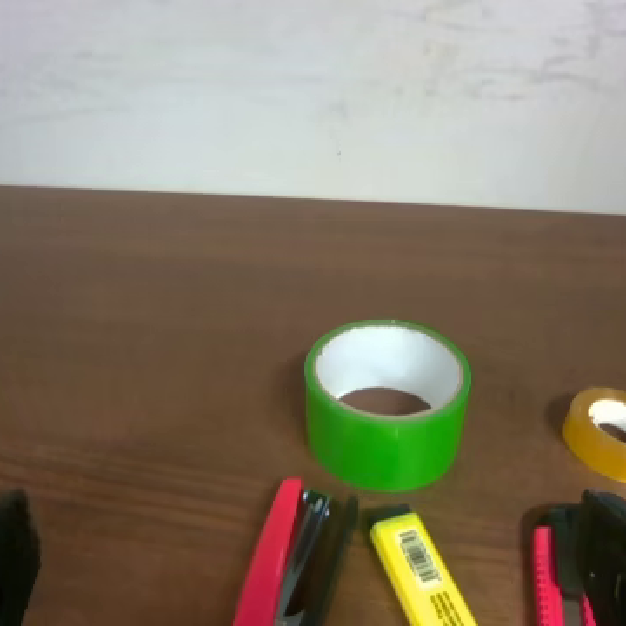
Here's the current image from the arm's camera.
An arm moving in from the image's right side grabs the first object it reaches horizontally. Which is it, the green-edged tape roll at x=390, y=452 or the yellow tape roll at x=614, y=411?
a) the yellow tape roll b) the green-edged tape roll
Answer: a
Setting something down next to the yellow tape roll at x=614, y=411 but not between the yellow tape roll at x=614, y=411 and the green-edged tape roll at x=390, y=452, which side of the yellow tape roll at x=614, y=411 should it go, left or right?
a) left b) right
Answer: b
